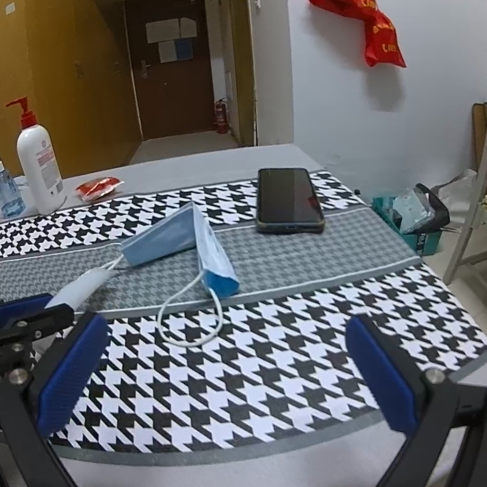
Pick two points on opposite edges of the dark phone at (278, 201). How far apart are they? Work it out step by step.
True size ≈ 7.6 cm
Edge pixels: (257, 201), (318, 201)
Size in pixels = 318 − 257 = 61 px
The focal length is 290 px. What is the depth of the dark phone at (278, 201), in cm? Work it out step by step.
Distance from the camera = focal length × true size ÷ size in pixels = 290 × 7.6 ÷ 61 = 36.1 cm
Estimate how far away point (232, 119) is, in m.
3.274
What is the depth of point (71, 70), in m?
1.535
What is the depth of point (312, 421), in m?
0.142
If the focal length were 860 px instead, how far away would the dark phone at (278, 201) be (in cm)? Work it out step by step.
Distance from the camera = focal length × true size ÷ size in pixels = 860 × 7.6 ÷ 61 = 107.1 cm
